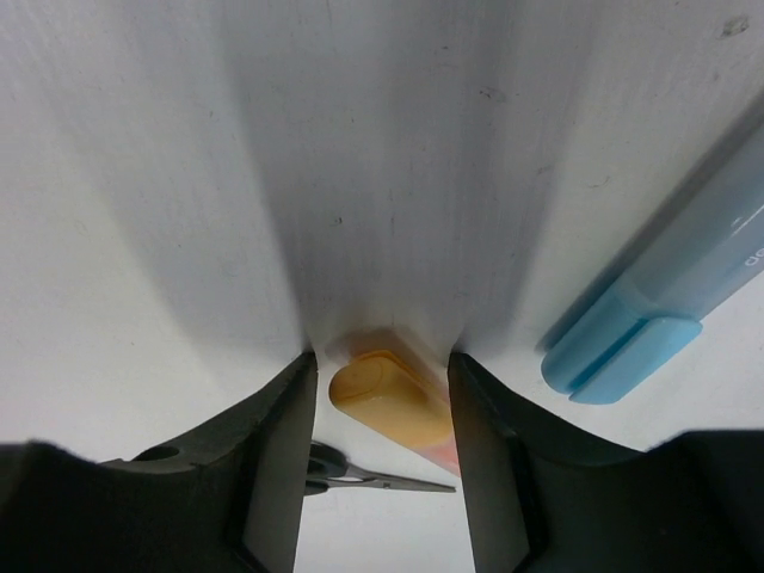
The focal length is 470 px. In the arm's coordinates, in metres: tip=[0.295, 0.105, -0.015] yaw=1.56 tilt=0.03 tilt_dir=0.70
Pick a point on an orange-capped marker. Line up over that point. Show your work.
Orange-capped marker: pixel (388, 406)
Spot straight below the gripper: (381, 363)
Error right in the picture ≈ 0.001 m
Error up in the picture ≈ 0.004 m
Picture right, in the arm's axes = (cos(yaw), sin(yaw)) = (cos(1.56), sin(1.56)) = (0.011, 1.000)
Picture up, in the arm's axes = (-sin(yaw), cos(yaw)) = (-1.000, 0.011)
Move = error right × picture right + error up × picture up = 0.001 × (0.011, 1.000) + 0.004 × (-1.000, 0.011) = (-0.004, 0.001) m
Goal = tip + move = (0.295, 0.105) + (-0.004, 0.001) = (0.291, 0.106) m
Length of the move = √((-0.004)² + 0.001²) = 0.004 m
Lined up before the move (within 0.02 m)? 0.004 < 0.02, so yes
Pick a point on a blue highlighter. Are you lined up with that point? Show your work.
Blue highlighter: pixel (669, 300)
Spot straight below the gripper: (381, 363)
Error right in the picture ≈ 0.067 m
Error up in the picture ≈ 0.044 m
Picture right, in the arm's axes = (cos(yaw), sin(yaw)) = (cos(1.56), sin(1.56)) = (0.011, 1.000)
Picture up, in the arm's axes = (-sin(yaw), cos(yaw)) = (-1.000, 0.011)
Move = error right × picture right + error up × picture up = 0.067 × (0.011, 1.000) + 0.044 × (-1.000, 0.011) = (-0.043, 0.067) m
Goal = tip + move = (0.295, 0.105) + (-0.043, 0.067) = (0.252, 0.172) m
Length of the move = √((-0.043)² + 0.067²) = 0.080 m
Lined up (within 0.02 m)? 0.080 ≥ 0.02, so no
